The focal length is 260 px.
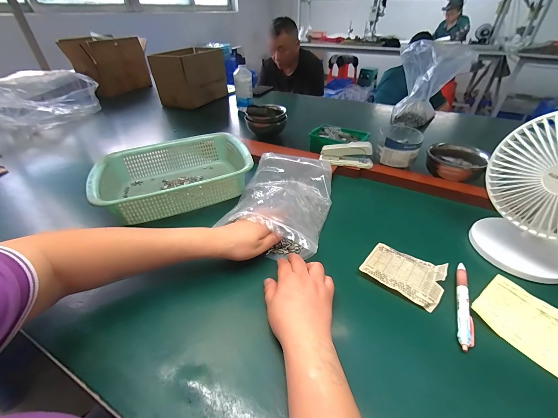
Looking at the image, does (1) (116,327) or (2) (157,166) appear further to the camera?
(2) (157,166)

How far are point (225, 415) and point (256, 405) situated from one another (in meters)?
0.03

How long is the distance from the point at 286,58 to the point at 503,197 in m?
1.57

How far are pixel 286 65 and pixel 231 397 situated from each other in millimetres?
1820

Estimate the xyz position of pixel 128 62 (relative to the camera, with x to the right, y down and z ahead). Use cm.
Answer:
(-76.0, -74.1, 129.8)

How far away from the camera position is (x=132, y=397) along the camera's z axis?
0.866 ft

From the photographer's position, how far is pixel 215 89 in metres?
1.16

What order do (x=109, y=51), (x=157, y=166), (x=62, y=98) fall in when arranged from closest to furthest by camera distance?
(x=157, y=166)
(x=62, y=98)
(x=109, y=51)

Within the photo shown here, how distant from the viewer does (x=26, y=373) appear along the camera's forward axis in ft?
1.39

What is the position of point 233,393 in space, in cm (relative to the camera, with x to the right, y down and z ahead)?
(-4.7, 19.3, 26.8)

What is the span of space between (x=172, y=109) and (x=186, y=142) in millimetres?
591

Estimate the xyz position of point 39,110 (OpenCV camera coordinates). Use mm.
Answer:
(-854, -350, 917)

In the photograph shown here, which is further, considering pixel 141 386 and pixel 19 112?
pixel 19 112

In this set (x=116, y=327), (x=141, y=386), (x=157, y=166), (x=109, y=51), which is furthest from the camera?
(x=109, y=51)

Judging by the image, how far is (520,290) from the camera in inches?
14.68

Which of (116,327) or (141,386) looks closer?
(141,386)

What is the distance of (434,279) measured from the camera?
371 millimetres

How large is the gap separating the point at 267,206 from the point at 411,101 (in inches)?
30.20

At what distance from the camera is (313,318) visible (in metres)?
0.29

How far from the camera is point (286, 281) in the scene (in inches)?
12.86

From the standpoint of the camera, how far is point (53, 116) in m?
0.97

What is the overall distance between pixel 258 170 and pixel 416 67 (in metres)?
0.75

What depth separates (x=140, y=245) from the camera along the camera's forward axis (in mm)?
330
